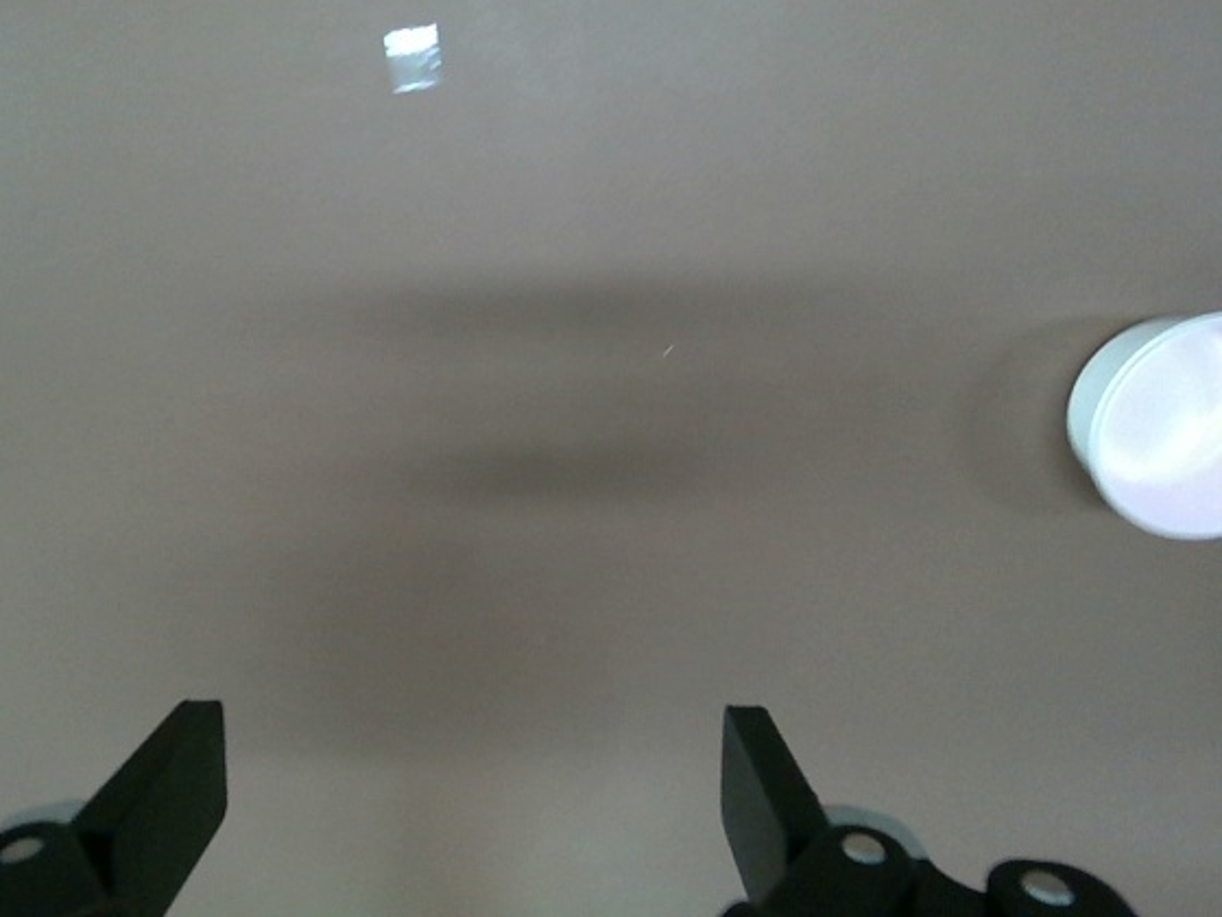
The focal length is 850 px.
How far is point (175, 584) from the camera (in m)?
0.542
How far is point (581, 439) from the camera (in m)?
0.500
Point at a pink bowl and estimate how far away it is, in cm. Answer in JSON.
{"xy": [1157, 426], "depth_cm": 47.2}
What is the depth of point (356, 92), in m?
0.449
